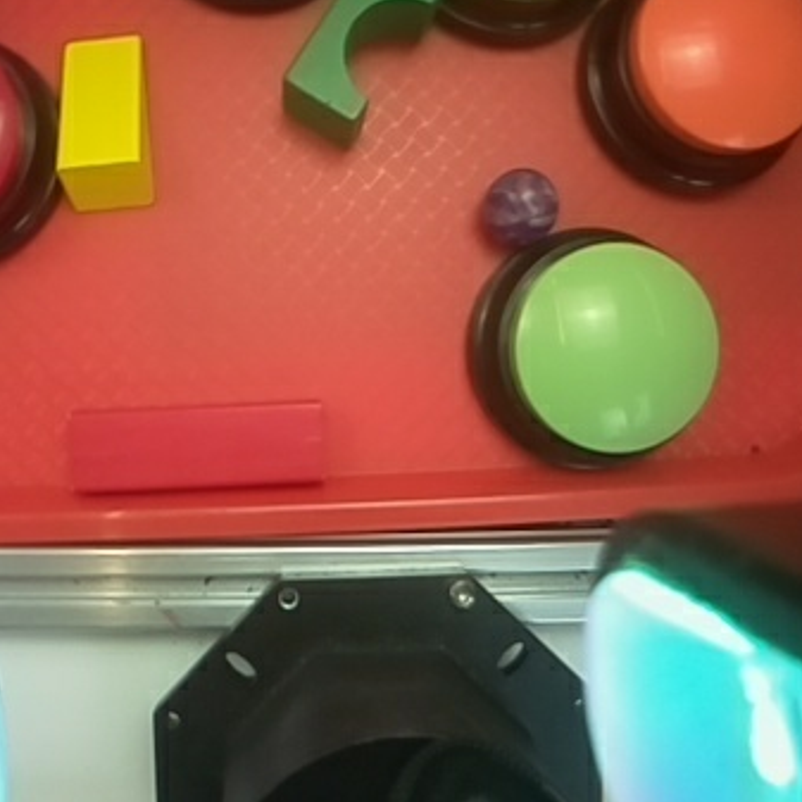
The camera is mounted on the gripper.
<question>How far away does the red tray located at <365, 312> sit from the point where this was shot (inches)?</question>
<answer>11.6 in.</answer>
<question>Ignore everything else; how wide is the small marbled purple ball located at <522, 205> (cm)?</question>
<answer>2.6 cm.</answer>
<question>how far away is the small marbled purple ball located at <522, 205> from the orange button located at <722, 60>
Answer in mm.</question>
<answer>85 mm.</answer>
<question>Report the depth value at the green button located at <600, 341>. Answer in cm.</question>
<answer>25.8 cm.</answer>
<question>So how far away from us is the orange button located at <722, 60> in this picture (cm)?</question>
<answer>26.2 cm.</answer>
